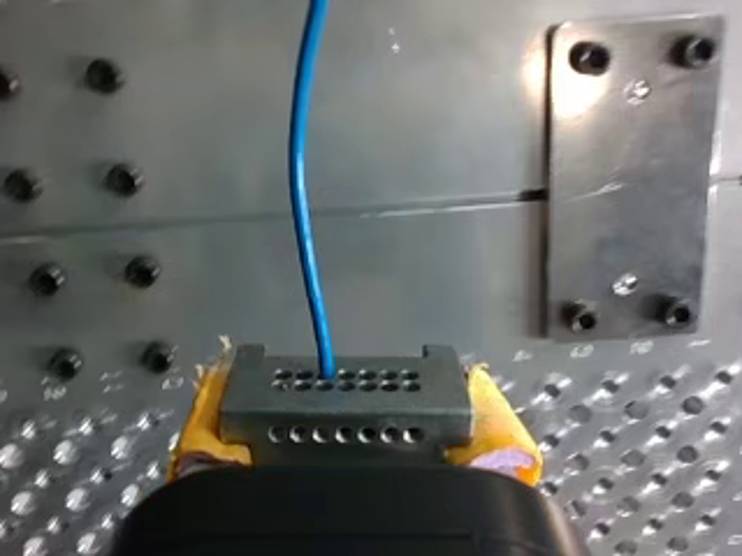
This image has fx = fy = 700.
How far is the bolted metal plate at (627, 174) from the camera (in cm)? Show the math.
Physical size: about 5.0 cm
Edge pixels: (546, 174), (708, 179)
Size in the image = sqrt((708 - 546)^2 + (179 - 174)^2) = 162 px
Depth = focal length * physical size / size in the image = 700 * 5.0 / 162 = 21.6 cm
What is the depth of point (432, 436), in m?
0.11
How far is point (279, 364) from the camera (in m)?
0.13
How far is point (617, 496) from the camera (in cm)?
26.0
